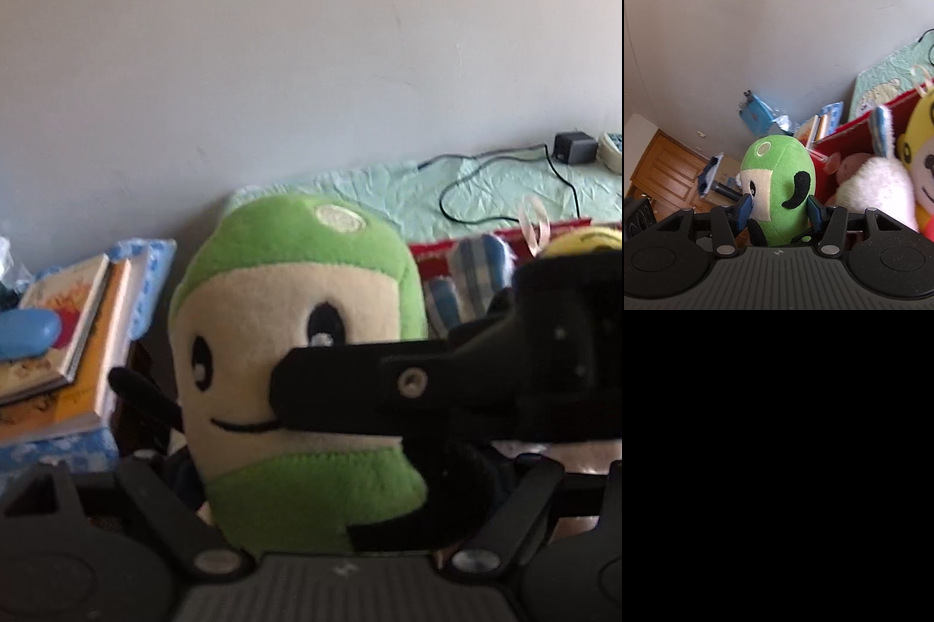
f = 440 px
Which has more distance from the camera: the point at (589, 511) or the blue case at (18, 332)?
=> My answer is the blue case at (18, 332).
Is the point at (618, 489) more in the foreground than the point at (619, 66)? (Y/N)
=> Y
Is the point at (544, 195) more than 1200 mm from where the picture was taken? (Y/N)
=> N
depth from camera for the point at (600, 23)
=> It's roughly 454 mm from the lens.
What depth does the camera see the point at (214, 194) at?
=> The point at (214, 194) sits about 647 mm away.
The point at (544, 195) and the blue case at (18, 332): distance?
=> About 663 mm, straight-line.
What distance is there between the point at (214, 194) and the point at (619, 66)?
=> I'd say 691 mm.
